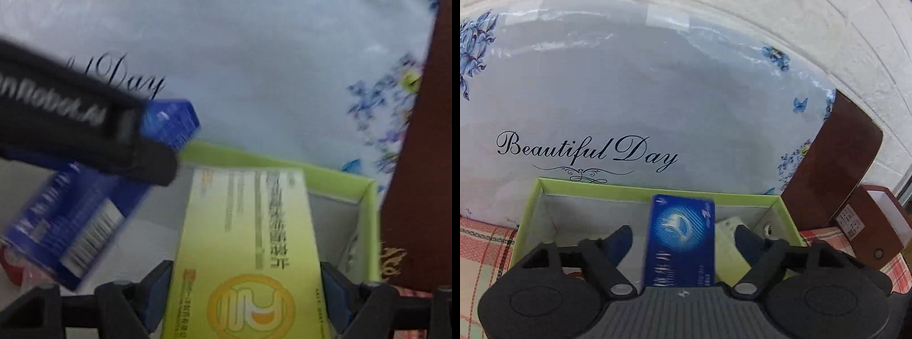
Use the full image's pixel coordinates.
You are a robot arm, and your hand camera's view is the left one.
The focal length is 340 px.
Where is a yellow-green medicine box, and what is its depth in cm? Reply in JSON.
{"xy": [248, 245], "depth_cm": 13.7}
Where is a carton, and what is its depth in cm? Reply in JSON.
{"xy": [371, 218], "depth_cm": 18.2}
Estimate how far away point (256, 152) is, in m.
0.221
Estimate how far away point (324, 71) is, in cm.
18.2
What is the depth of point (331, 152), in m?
0.208
